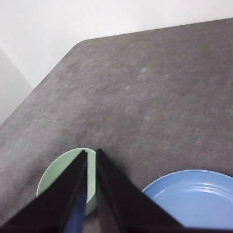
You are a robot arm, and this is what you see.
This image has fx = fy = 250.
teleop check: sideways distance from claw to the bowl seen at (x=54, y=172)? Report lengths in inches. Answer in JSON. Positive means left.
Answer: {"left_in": 3.0}
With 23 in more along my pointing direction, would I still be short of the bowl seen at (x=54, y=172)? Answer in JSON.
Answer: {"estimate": false}
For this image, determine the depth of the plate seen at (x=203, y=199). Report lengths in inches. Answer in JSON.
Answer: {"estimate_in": 14.7}
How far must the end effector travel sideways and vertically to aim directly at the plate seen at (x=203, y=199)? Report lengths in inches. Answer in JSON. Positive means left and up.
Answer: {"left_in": -6.5, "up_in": -8.0}
